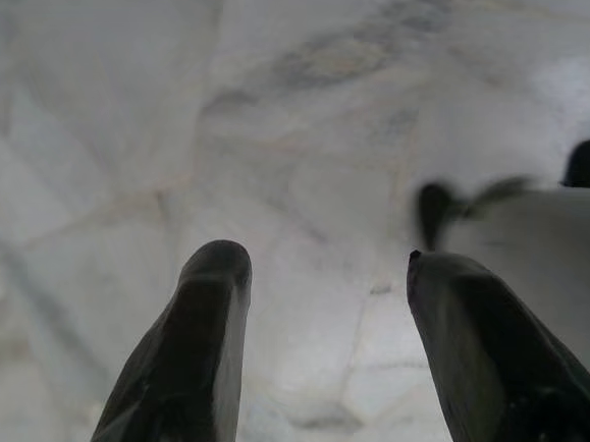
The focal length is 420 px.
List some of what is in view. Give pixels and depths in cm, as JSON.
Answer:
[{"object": "floor", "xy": [299, 99], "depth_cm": 62.5}]

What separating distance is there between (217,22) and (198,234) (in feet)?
1.080

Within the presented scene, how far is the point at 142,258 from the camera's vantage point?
715 millimetres

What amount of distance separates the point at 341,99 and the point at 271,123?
111mm

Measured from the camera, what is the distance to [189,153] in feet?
2.182

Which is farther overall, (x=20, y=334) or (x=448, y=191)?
(x=20, y=334)

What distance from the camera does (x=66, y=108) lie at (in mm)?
783

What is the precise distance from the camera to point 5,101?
837 mm

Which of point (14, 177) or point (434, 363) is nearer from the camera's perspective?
point (434, 363)

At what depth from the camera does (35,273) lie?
2.640 feet

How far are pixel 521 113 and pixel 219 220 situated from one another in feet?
1.542

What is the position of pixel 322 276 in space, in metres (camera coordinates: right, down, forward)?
(0.044, 0.087, 0.661)

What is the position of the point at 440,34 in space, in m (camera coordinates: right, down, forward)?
(0.204, -0.262, 0.585)

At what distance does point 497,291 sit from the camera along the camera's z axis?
0.075m

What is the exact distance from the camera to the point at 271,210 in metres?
0.657

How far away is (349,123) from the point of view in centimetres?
62.0

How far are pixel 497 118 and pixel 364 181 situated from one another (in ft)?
0.672

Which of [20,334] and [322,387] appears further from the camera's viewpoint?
[20,334]
